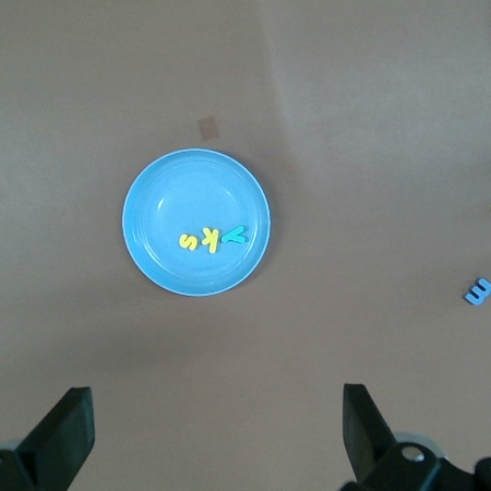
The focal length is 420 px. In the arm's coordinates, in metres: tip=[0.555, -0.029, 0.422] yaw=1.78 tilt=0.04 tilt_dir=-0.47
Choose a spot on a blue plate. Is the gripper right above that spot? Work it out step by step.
Blue plate: at (195, 215)
Where the gripper would land: (247, 242)
Offset right in the picture ≈ -0.071 m
Offset up in the picture ≈ 0.038 m
Picture right, in the arm's axes = (cos(yaw), sin(yaw)) = (cos(1.78), sin(1.78)) = (-0.208, 0.978)
Picture up, in the arm's axes = (-sin(yaw), cos(yaw)) = (-0.978, -0.208)
Move = offset right * picture right + offset up * picture up = -0.071 * (-0.208, 0.978) + 0.038 * (-0.978, -0.208) = (-0.022, -0.077) m
Target = tip + move = (0.555, -0.029) + (-0.022, -0.077) = (0.533, -0.106) m
Distance to move = sqrt((-0.022)^2 + (-0.077)^2) = 0.080 m
Lined up (within 0.02 m)? 0.080 >= 0.02, so no
